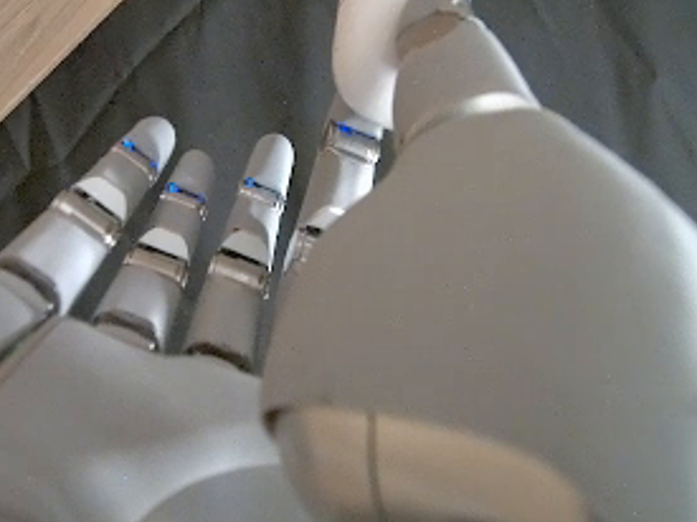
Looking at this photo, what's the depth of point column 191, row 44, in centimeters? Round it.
53 cm or so.

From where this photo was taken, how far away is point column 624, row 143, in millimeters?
Its depth is about 719 mm.

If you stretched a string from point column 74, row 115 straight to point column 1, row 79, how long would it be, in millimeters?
Roughly 83 mm in a straight line.

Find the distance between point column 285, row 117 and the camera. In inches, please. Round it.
About 22 in from the camera.

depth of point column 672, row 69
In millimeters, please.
The camera is 741 mm from point column 672, row 69.

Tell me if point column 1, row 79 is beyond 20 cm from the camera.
yes

